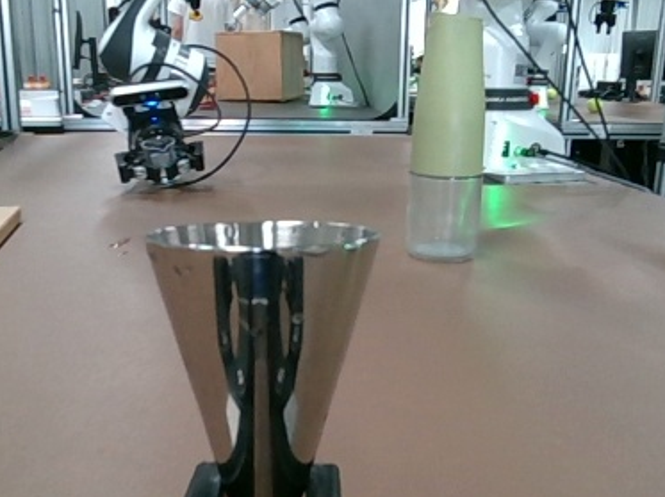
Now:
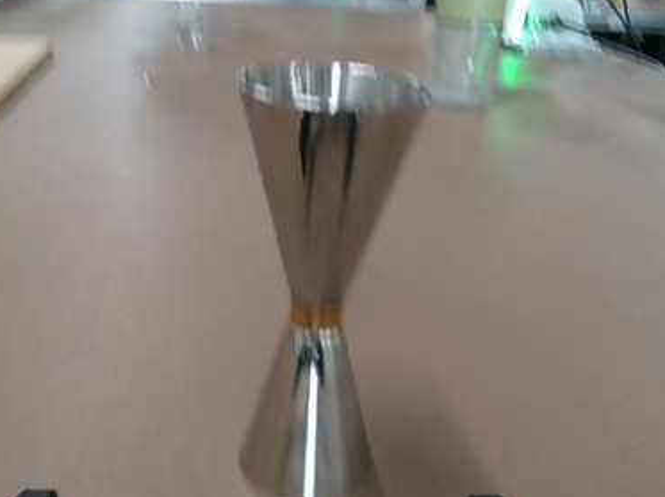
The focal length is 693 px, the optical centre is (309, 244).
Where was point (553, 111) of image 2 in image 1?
[541, 258]
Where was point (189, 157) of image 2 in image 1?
[144, 357]
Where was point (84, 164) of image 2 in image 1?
[25, 377]
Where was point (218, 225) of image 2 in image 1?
[163, 463]
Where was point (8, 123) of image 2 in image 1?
out of view
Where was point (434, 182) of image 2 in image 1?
[414, 374]
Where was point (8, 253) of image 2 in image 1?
out of view
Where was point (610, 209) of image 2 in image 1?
[613, 399]
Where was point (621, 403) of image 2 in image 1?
out of view
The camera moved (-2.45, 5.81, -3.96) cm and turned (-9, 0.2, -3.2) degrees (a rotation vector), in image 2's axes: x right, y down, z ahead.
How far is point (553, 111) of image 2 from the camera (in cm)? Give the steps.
Same point in image 1: (541, 258)
Lens distortion: small
Corrected for the turn = (541, 258) rotated by (9, -0.2, 3.2) degrees = (542, 162)
Shift in y = 162 - 111 = 51 px
Pixels from centre = 162 - 244 = -82 px
Depth = (focal length * move down - pixels from centre * move ahead) / shift = (693 * 5.81 - (-82) * (-3.96)) / 51 = (4026.33 - 324.72) / 51 = 3701.61 / 51 = 72.6 cm
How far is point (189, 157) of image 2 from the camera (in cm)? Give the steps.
Same point in image 1: (144, 357)
Lens distortion: small
Corrected for the turn = (144, 357) rotated by (9, -0.2, 3.2) degrees = (140, 238)
Shift in y = 238 - 157 = 81 px
Pixels from centre = 238 - 244 = -6 px
Depth = (focal length * move down - pixels from centre * move ahead) / shift = (693 * 5.81 - (-6) * (-3.96)) / 81 = (4026.33 - 23.76) / 81 = 4002.57 / 81 = 49.4 cm
